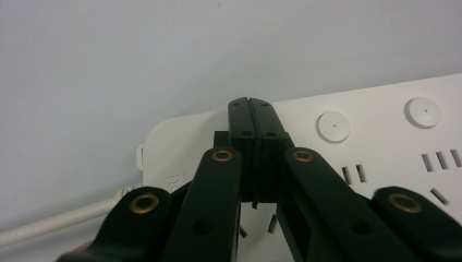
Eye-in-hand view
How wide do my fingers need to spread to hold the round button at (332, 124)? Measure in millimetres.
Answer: Approximately 14 mm.
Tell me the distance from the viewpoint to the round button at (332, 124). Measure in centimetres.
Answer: That's 10.8 cm.
